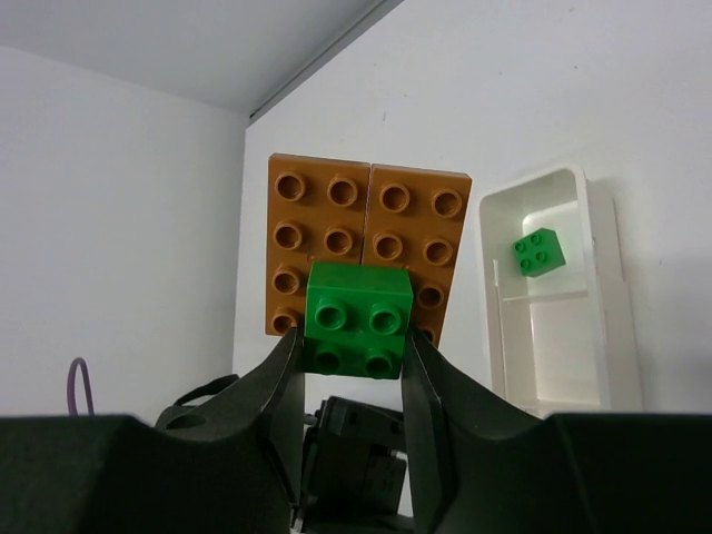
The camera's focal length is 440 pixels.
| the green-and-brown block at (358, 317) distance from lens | 5 inches |
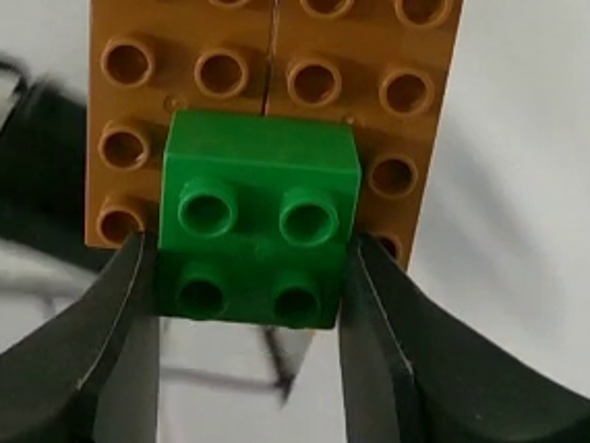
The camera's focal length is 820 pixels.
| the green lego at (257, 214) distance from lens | 5 inches |
